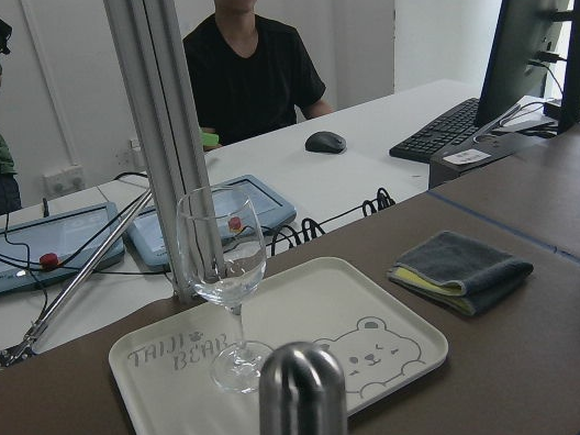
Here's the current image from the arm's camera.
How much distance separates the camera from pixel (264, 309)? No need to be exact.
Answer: Roughly 606 mm
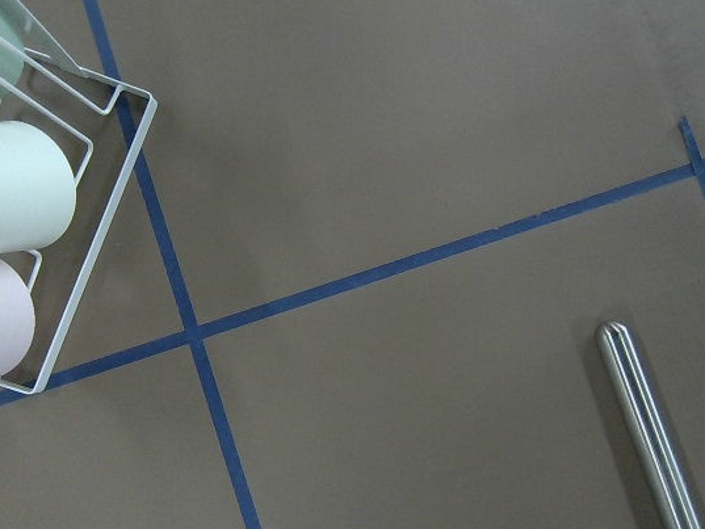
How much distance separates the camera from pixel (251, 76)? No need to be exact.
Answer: Roughly 463 mm
